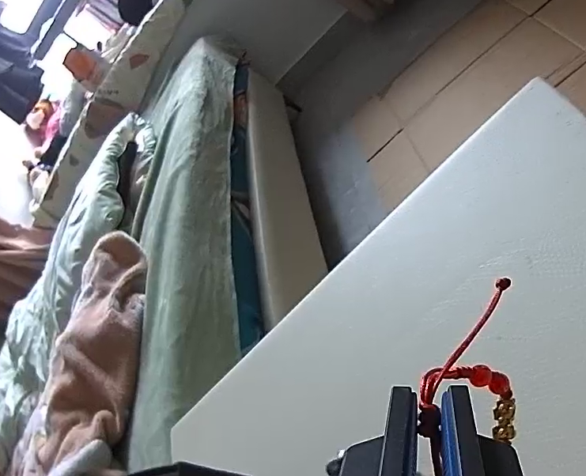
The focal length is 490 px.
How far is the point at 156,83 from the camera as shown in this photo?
165.1 cm

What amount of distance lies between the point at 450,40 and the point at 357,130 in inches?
13.79

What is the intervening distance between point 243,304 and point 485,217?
20.05 inches

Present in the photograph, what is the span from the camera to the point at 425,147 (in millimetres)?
1036

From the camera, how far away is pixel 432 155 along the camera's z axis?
100.6 cm

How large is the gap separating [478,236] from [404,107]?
3.289ft

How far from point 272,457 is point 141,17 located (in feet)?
5.850

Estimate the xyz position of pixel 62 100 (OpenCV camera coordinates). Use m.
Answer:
(-1.306, -0.747, 2.396)

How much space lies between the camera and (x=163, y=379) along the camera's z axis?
0.517m

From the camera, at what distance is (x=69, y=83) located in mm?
2147

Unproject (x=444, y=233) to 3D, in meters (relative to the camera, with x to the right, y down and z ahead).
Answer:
(0.083, -0.003, 0.261)

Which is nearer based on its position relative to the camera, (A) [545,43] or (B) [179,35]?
(A) [545,43]

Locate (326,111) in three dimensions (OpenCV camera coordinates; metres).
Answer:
(0.093, -0.397, 1.506)

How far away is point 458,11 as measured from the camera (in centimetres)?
119.4

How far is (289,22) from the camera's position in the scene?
1.591 meters

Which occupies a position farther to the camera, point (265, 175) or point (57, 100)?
point (57, 100)

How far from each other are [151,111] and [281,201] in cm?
73.1

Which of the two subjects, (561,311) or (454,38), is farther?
(454,38)

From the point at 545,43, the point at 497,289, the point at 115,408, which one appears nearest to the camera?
the point at 497,289

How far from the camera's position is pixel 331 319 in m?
0.312

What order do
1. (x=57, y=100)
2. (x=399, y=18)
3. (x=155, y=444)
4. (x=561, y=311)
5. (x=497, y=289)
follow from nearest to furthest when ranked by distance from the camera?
(x=561, y=311)
(x=497, y=289)
(x=155, y=444)
(x=399, y=18)
(x=57, y=100)

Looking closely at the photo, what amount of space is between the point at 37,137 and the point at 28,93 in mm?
451

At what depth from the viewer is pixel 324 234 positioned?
3.921 feet
